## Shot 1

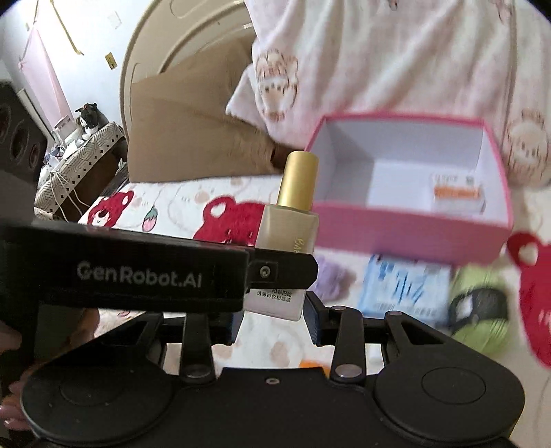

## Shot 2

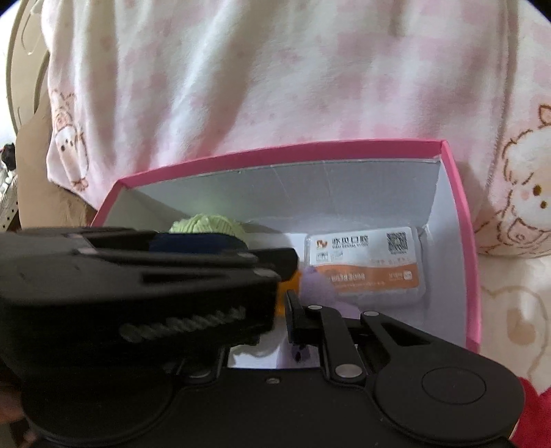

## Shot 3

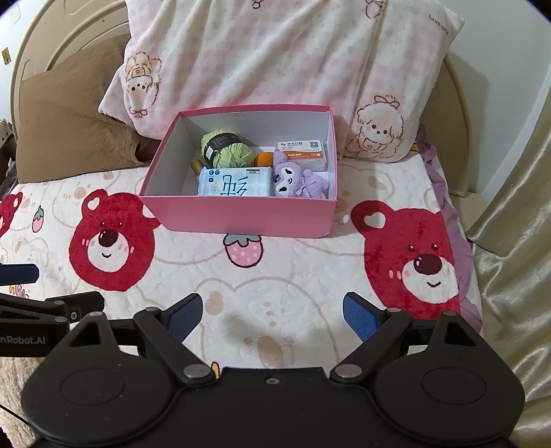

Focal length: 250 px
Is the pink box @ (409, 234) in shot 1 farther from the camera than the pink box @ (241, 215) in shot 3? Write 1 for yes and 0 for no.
0
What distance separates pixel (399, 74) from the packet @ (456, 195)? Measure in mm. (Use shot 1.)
Approx. 221 mm
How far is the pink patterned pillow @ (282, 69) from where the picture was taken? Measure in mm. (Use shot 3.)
Approx. 414 mm
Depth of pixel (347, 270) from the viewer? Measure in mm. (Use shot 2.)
Approx. 182 mm
